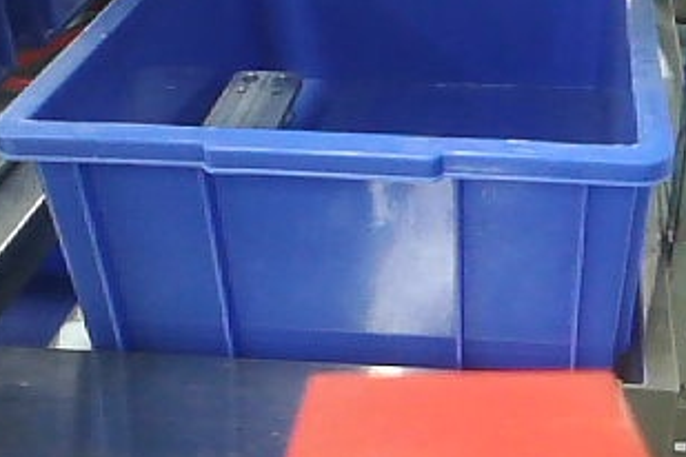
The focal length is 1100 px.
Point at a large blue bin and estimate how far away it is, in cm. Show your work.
Position in the image: (442, 211)
Endpoints: (1, 121), (671, 135)
Apparent size = sqrt((671 - 1)^2 + (135 - 121)^2) = 670 px
True size ≈ 34.6 cm
Distance from the camera = focal length * true size / apparent size = 1100 * 34.6 / 670 = 56.8 cm
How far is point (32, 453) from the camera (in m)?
0.55
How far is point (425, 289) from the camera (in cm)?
60.8
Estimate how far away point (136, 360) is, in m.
0.63
